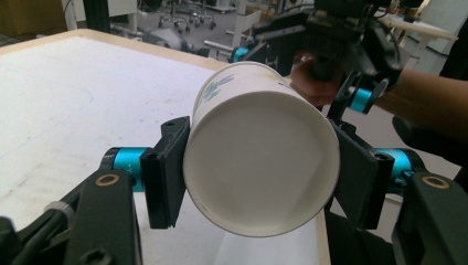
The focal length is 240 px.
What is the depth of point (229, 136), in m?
0.079
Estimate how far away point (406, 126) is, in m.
0.336
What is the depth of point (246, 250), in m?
0.195
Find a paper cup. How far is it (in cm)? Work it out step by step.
Pixel: (262, 157)
Opposite edges: (202, 211), (305, 100)
Size in pixels = √((305 − 202)² + (211 − 100)²) = 151 px
Actual size ≈ 5.2 cm
Depth = focal length × actual size / size in pixels = 240 × 5.2 / 151 = 8.3 cm
